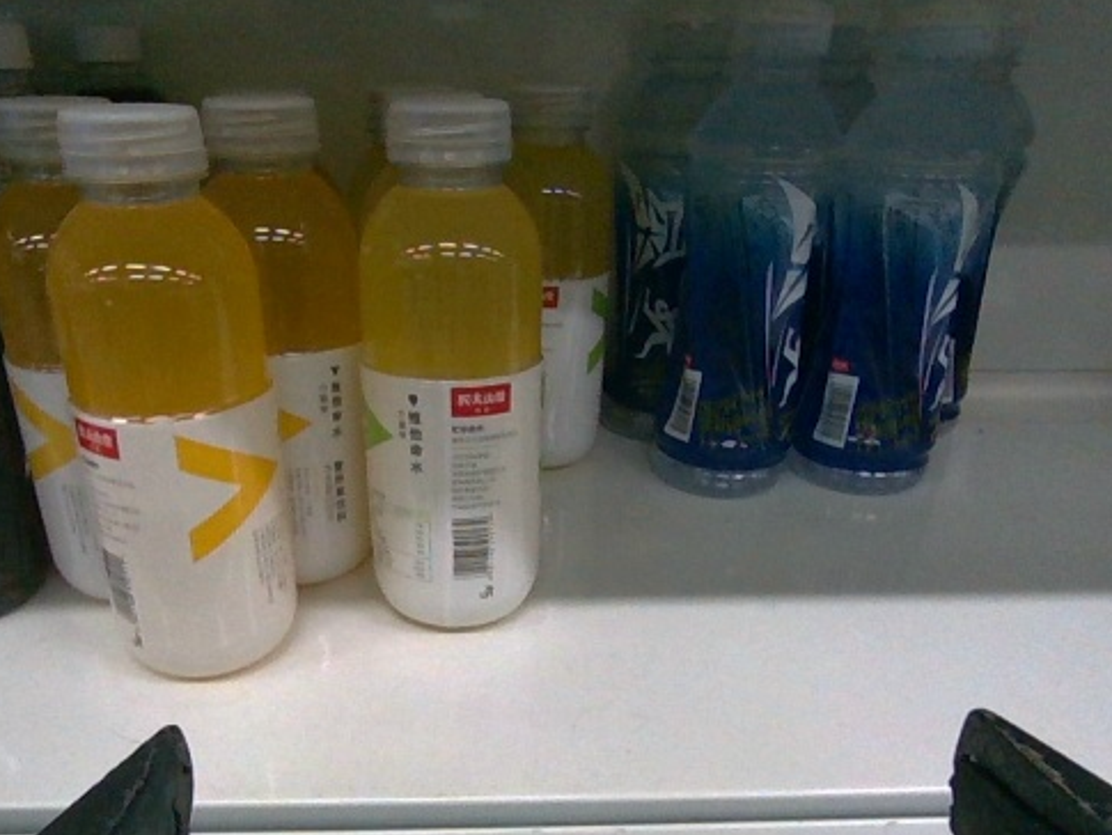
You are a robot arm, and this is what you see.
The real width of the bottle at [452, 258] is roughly 6.0 centimeters.
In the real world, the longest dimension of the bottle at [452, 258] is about 18.3 centimeters.
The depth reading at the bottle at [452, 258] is 29.4 centimeters.
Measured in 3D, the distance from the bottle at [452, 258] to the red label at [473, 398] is 4.5 centimeters.
